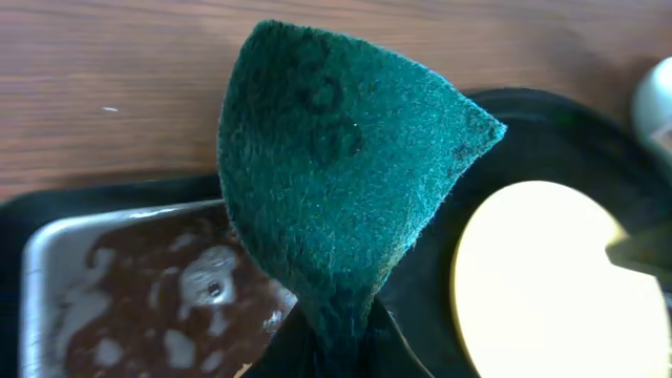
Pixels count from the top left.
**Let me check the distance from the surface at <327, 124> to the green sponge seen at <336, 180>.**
about 1.3 centimeters

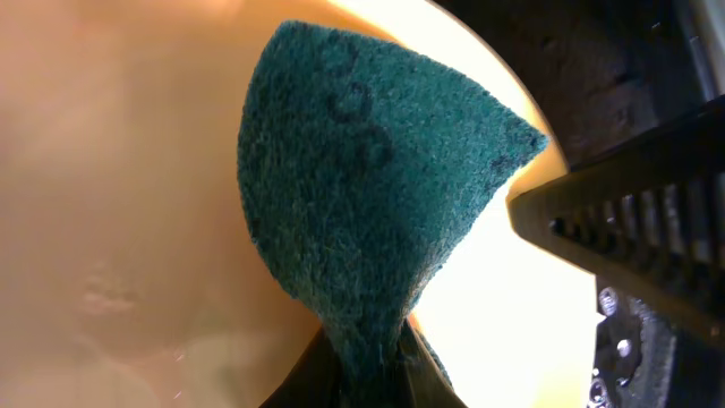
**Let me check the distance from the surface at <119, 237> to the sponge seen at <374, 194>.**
about 5.9 centimeters

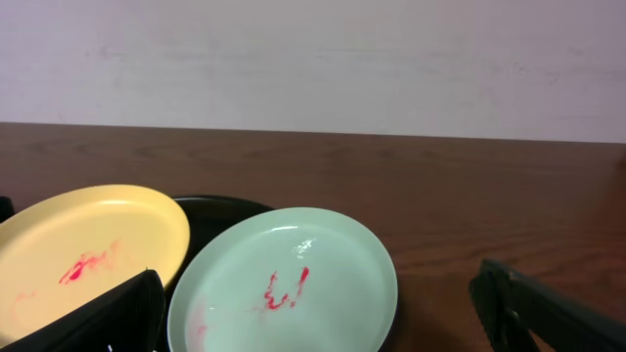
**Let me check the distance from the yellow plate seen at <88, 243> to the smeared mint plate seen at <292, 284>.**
about 21.1 centimeters

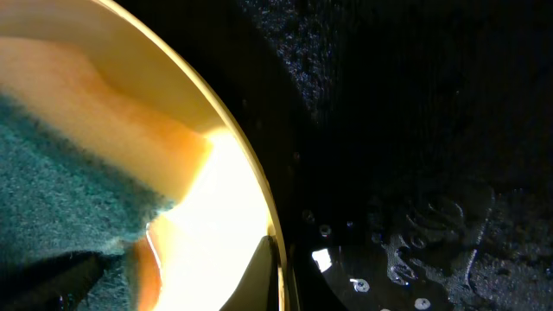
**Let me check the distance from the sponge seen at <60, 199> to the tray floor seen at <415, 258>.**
about 13.9 centimeters

